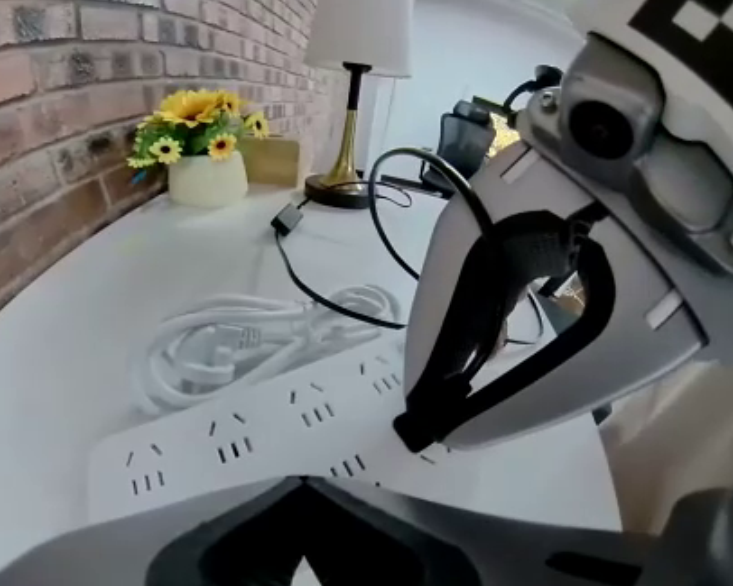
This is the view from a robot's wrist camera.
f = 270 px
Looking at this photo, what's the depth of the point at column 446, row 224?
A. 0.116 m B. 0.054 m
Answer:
A
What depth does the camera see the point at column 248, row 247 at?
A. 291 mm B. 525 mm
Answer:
A
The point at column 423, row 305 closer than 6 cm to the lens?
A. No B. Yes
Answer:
A
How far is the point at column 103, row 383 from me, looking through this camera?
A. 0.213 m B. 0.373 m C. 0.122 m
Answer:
C
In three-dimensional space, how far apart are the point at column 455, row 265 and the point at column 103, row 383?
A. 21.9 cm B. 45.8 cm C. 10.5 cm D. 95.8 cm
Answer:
A
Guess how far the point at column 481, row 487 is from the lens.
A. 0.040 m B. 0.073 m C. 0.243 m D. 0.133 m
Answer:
D
